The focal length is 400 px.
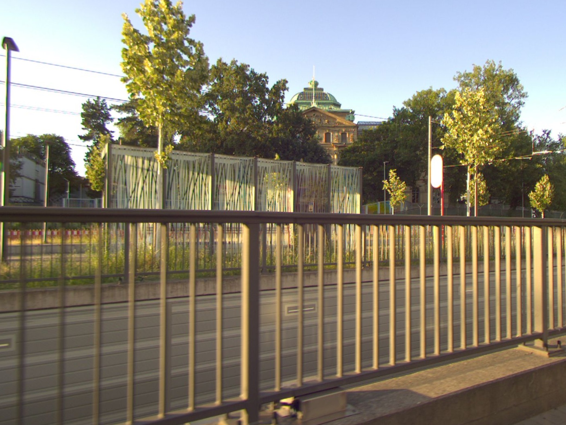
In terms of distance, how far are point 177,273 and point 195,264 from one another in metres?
0.42

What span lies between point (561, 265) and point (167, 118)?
721cm

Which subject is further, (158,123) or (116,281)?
(158,123)

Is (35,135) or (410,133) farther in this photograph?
(35,135)

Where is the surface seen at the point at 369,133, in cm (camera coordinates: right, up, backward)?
(1359, 1183, -6179)

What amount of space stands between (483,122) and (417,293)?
7068 mm

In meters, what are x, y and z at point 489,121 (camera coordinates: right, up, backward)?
(6.84, 2.89, -12.91)

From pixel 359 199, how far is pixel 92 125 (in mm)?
64961

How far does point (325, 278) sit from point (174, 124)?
4.54m

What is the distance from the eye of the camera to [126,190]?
31.1ft

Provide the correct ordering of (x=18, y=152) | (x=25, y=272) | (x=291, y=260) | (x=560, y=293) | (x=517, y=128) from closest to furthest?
(x=560, y=293) → (x=25, y=272) → (x=291, y=260) → (x=18, y=152) → (x=517, y=128)

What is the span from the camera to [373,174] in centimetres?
5834

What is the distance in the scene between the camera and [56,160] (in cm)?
7627

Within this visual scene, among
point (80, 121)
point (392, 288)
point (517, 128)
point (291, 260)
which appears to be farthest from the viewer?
point (80, 121)

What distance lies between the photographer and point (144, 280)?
21.8 ft

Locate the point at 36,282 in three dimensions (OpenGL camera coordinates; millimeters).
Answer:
(-3862, -1057, -6499)

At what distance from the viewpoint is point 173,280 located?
22.5ft

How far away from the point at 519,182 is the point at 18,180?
246 feet

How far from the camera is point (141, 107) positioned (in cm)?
823

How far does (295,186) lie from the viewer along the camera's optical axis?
11722 millimetres

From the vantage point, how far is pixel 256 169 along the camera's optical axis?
1096 centimetres

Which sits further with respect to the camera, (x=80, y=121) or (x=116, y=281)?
(x=80, y=121)

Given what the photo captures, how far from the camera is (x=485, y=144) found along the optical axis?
509 inches
